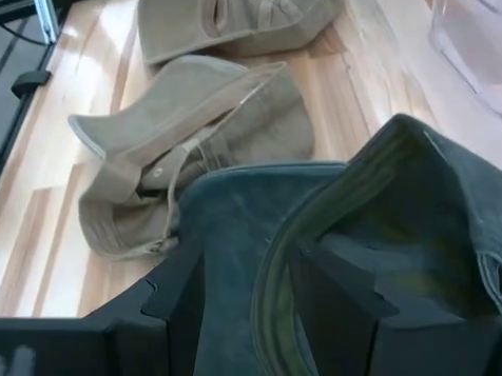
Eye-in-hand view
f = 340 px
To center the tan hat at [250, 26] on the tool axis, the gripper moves 0.029 meters to the right and 0.093 meters up.
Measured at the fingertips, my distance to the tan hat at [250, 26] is 0.348 meters.
